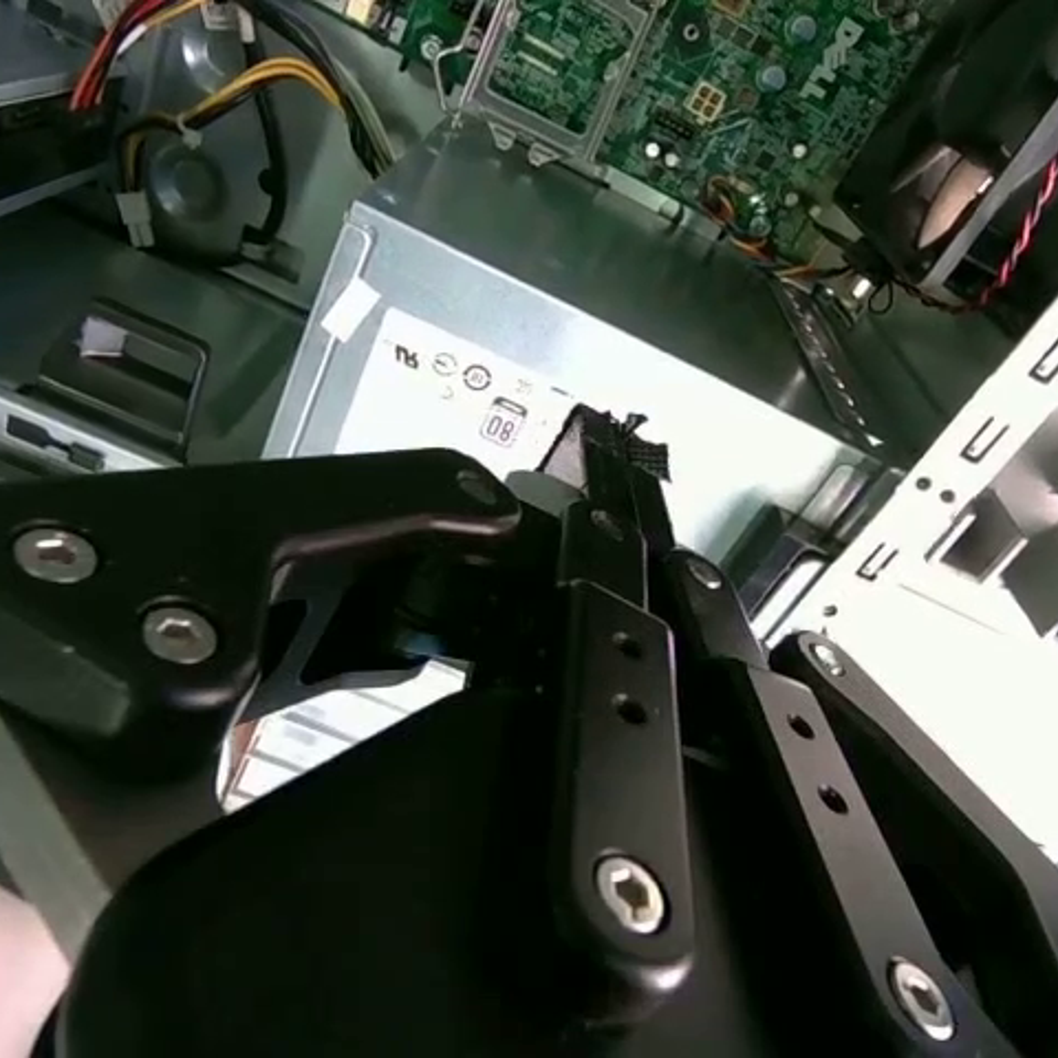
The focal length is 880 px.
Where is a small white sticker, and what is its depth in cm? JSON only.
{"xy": [360, 298], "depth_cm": 19.9}
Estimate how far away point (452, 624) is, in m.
0.112
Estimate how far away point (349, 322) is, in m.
0.202
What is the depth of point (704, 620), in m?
0.113
